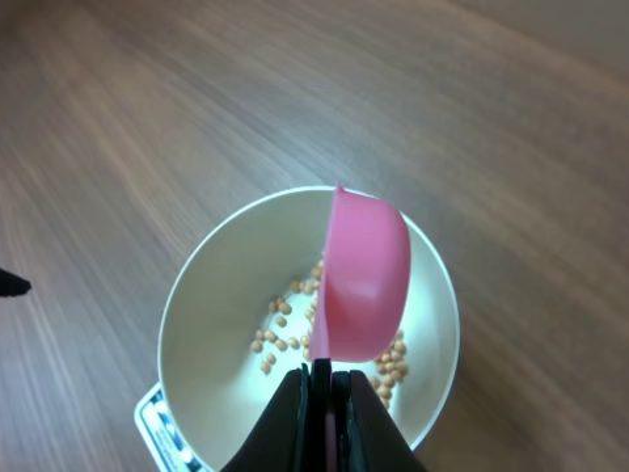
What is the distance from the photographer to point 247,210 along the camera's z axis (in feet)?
0.884

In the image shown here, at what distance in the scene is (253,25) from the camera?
51.4cm

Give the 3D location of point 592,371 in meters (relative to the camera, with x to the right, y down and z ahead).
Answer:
(0.179, 0.087, 0.265)

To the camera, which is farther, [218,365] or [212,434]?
[218,365]

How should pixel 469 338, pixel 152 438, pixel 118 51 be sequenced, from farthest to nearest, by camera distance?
1. pixel 118 51
2. pixel 152 438
3. pixel 469 338

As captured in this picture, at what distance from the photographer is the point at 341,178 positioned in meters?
0.383

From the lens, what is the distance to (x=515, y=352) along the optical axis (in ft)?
0.928

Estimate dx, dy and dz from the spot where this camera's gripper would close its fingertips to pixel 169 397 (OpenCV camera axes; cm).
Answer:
(-8.1, 5.4, 13.8)

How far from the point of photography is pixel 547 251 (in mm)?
304

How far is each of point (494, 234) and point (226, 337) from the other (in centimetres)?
21.2

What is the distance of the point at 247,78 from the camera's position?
0.477m

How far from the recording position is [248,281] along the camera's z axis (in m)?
0.299

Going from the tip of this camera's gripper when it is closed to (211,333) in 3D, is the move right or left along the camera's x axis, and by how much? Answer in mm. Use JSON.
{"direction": "left", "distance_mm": 70}

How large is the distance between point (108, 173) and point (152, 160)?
5.7 cm

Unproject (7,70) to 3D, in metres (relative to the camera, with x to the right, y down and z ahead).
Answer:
(-0.459, -0.248, 0.644)

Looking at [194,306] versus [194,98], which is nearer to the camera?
[194,306]

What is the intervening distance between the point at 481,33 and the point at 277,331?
0.341 m

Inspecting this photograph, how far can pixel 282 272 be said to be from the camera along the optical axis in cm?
30.7

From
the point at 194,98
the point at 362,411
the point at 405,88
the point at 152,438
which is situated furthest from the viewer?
the point at 194,98

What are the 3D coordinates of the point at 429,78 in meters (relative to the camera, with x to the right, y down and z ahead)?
(0.110, -0.151, 0.401)

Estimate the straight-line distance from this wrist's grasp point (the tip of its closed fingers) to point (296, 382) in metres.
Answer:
0.014

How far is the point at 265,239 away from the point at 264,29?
13.02 inches

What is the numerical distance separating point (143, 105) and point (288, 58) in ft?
0.608

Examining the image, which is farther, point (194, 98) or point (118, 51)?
point (118, 51)

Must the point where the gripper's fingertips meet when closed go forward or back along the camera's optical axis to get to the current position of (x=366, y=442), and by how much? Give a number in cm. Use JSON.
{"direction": "back", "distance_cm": 3.1}

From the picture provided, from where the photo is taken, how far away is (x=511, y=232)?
31.7cm

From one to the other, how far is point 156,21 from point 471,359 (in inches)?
22.66
